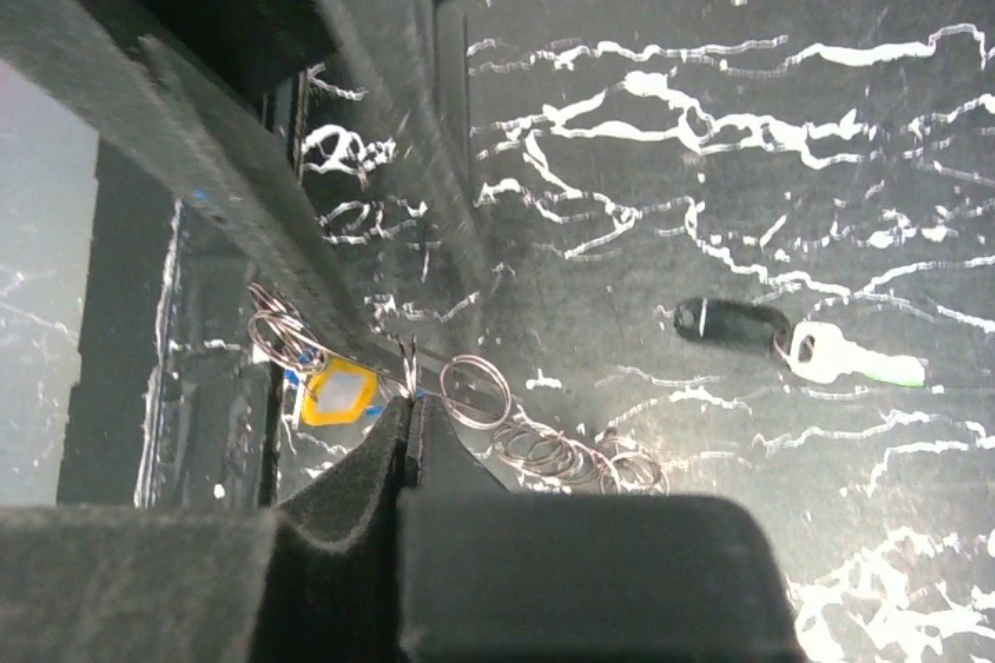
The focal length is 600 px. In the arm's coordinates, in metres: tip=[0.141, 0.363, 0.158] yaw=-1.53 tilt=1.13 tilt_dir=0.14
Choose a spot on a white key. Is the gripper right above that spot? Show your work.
White key: pixel (836, 359)
Spot straight below the gripper: (483, 445)
Offset right in the picture ≈ 0.156 m
Offset up in the picture ≈ 0.033 m
Picture right, in the arm's axes = (cos(yaw), sin(yaw)) = (cos(-1.53), sin(-1.53)) = (0.041, -0.999)
Picture up, in the arm's axes = (-sin(yaw), cos(yaw)) = (0.999, 0.041)
Move = offset right · picture right + offset up · picture up = 0.156 · (0.041, -0.999) + 0.033 · (0.999, 0.041) = (0.039, -0.154) m
Goal = tip + move = (0.141, 0.363) + (0.039, -0.154) = (0.180, 0.209) m
Distance to move = √(0.039² + (-0.154)²) = 0.159 m
Lined up (within 0.02 m)? 0.159 ≥ 0.02, so no
